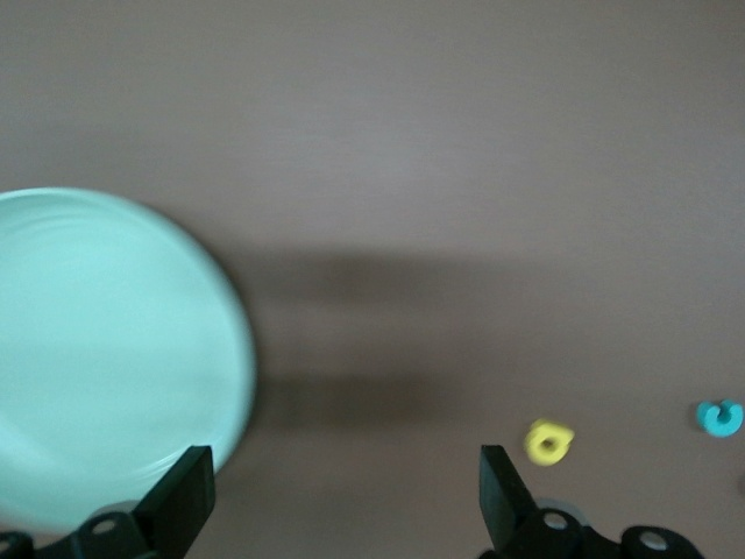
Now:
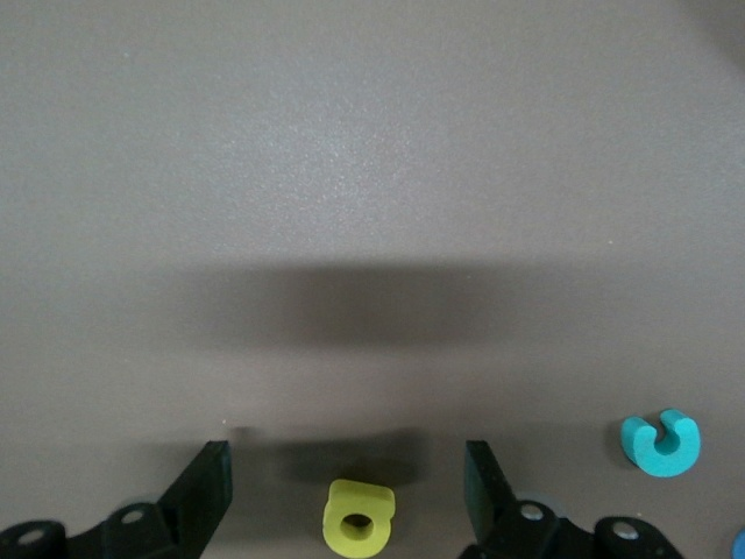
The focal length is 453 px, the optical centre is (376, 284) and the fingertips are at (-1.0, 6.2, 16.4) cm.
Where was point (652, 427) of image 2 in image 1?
[717, 408]
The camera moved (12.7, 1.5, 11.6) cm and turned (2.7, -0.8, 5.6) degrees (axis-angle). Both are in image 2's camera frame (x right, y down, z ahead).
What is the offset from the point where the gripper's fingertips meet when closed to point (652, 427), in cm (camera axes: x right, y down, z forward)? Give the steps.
Match in image 1: (717, 408)
Lens distortion: small
With the camera's turn undone = (717, 408) rotated by (-2.7, 0.8, -5.6) degrees = (743, 398)
Shift in x = 743 - 652 = 91 px
Pixels from centre = 743 - 376 = 367 px
Depth = (focal length * move right - pixels from centre * move ahead) / shift = (453 * 12.7 - 367 * 11.6) / 91 = (5753.1 - 4257.2) / 91 = 1495.9 / 91 = 16.4 cm
Right of the camera ≈ 10.1 cm
Down from the camera ≈ 5.3 cm
Offset = (right, down, depth) - fingertips = (10.1, 5.3, 16.4) - (-1.0, 6.2, 16.4) = (11.1, -0.9, 0.0) cm
Between the fingers? no
